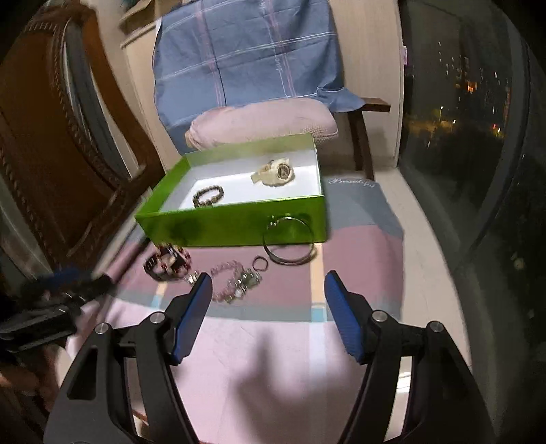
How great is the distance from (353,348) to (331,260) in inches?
6.96

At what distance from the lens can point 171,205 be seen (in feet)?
1.202

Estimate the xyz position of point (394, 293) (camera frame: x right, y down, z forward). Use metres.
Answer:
(0.139, 0.080, 0.194)

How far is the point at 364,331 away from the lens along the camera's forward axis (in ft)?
0.222

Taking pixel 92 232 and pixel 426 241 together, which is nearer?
pixel 92 232

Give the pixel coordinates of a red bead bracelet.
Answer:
[167,263]

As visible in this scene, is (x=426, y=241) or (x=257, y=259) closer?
(x=257, y=259)

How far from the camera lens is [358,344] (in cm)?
6.6

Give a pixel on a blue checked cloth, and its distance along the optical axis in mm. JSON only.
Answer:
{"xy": [246, 51], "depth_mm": 750}

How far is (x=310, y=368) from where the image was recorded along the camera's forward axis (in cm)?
15.5

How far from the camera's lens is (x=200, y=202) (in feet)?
1.240

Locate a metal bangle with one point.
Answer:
[289,240]

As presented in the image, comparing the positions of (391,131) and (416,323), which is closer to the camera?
(416,323)

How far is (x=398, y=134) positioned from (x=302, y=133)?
0.965m

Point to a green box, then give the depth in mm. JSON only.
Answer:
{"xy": [232, 225], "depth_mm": 257}

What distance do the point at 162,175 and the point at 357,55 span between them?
1007 mm

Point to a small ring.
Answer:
[260, 263]

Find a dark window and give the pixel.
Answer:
(478, 136)

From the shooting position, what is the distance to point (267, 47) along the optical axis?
736 millimetres

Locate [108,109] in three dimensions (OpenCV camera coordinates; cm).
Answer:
(-31.4, -21.7, 27.2)

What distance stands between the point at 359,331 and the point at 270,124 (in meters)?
0.444

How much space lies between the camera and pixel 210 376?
161 mm

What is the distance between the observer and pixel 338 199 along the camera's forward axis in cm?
31.1
